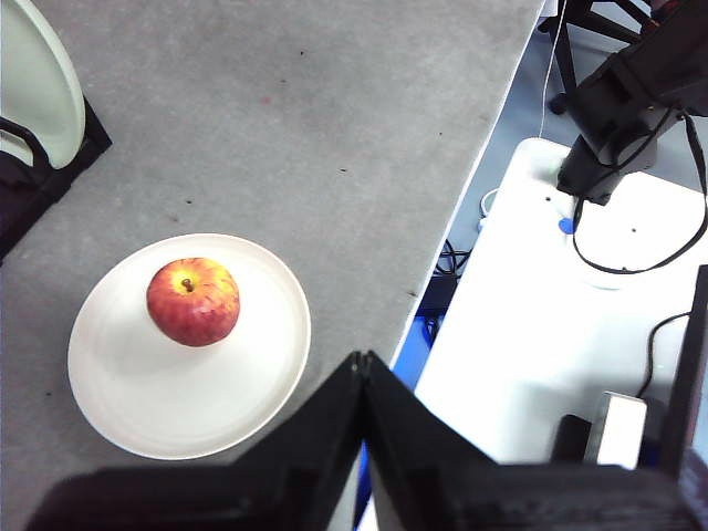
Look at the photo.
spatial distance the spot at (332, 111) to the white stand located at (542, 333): 13.2 in.
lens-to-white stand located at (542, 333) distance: 18.7 in.
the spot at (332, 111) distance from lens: 22.9 in.
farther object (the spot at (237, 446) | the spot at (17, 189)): The spot at (17, 189).
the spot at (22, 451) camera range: 15.9 in.
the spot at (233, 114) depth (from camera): 22.5 in.
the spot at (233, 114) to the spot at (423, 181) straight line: 9.0 in.
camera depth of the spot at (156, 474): 2.2 in.
